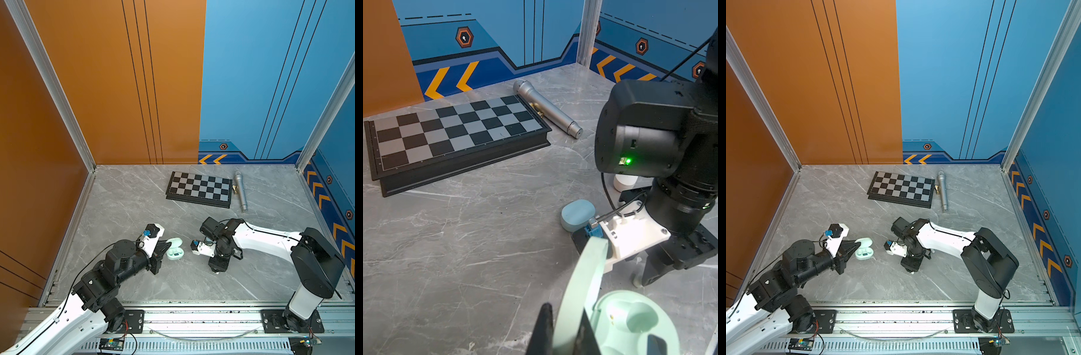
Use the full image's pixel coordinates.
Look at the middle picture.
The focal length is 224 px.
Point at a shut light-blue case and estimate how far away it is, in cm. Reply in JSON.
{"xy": [577, 215], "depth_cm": 35.5}
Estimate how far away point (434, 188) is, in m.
0.388
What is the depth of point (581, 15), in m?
0.779
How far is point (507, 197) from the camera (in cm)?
39.4
